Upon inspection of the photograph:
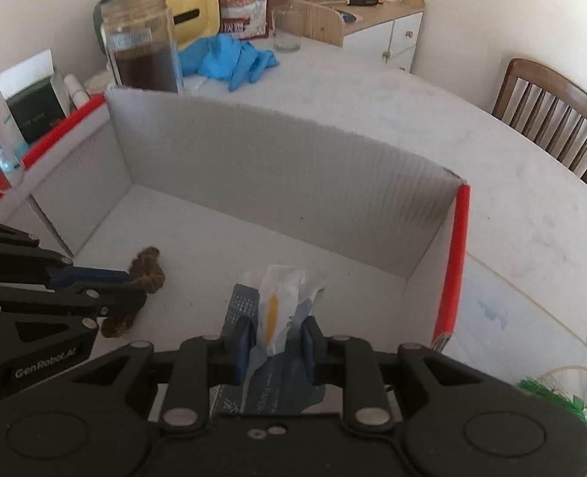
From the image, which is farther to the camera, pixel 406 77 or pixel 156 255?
pixel 406 77

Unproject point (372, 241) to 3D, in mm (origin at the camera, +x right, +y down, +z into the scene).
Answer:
(57, 2, 229)

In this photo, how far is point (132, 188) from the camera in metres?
0.293

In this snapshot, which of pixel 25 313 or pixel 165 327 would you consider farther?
pixel 165 327

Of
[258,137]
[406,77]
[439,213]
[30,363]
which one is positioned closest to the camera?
[30,363]

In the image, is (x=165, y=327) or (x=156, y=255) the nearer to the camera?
(x=165, y=327)

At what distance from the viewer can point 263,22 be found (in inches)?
20.17

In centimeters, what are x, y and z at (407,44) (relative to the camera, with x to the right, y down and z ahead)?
(37.3, -62.1, 86.4)

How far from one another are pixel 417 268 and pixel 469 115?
0.333 metres

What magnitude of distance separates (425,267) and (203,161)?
17.8 centimetres

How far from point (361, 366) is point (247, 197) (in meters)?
0.192

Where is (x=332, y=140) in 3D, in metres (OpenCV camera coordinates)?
(0.023, -0.057, 0.184)

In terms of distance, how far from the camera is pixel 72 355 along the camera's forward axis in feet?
0.326

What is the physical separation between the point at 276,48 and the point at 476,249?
46.0cm

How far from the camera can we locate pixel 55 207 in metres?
0.205

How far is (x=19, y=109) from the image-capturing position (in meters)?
0.298

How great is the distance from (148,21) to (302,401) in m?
0.275

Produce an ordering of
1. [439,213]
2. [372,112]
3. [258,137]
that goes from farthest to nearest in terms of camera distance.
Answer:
[372,112] > [258,137] > [439,213]

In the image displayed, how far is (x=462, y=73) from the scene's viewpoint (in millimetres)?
914

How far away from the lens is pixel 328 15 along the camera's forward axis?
51.2 centimetres

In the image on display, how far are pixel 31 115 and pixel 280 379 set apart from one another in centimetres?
46.6

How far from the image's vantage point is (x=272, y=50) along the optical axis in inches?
19.90

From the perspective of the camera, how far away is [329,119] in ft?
1.233
